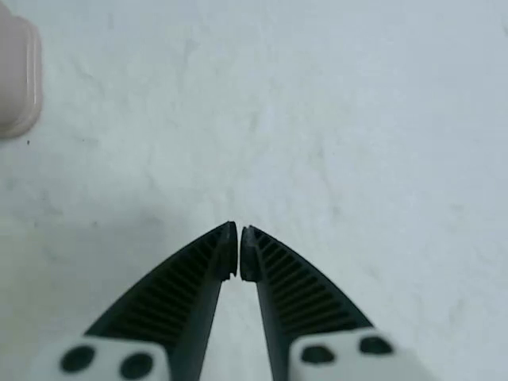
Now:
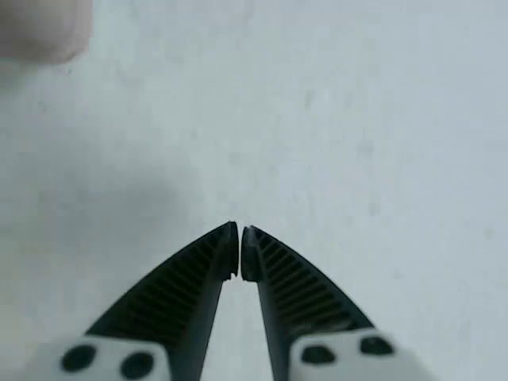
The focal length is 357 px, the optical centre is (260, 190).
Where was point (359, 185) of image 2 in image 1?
[325, 188]
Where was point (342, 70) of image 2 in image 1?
[289, 82]
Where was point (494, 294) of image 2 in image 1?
[483, 272]
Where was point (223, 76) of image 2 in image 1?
[176, 110]
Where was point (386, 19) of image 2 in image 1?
[323, 27]
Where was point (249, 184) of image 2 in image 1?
[217, 207]
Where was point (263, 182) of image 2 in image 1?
[231, 202]
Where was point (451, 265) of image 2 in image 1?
[432, 250]
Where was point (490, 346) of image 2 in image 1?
[489, 325]
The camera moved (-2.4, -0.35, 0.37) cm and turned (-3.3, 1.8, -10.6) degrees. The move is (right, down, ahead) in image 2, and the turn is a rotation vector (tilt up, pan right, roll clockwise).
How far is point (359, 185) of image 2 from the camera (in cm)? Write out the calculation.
Same point in image 1: (325, 188)
Lens distortion: small
Corrected for the turn = (325, 188) rotated by (3.3, -1.8, 10.6) degrees = (315, 179)
Parallax in x = 315 - 359 = -44 px
Pixels from centre = 315 - 260 = 55 px
Depth = (focal length · move right - pixels from centre · move ahead) / parallax = (357 · (-2.4) - 55 · 0.37) / (-44) = (-856.8 - 20.35) / (-44) = -877.15 / (-44) = 19.9 cm
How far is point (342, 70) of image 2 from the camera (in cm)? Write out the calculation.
Same point in image 1: (289, 82)
Lens distortion: small
Corrected for the turn = (289, 82) rotated by (3.3, -1.8, 10.6) degrees = (300, 66)
Parallax in x = 300 - 342 = -42 px
Pixels from centre = 300 - 260 = 40 px
Depth = (focal length · move right - pixels from centre · move ahead) / parallax = (357 · (-2.4) - 40 · 0.37) / (-42) = (-856.8 - 14.8) / (-42) = -871.6 / (-42) = 20.8 cm
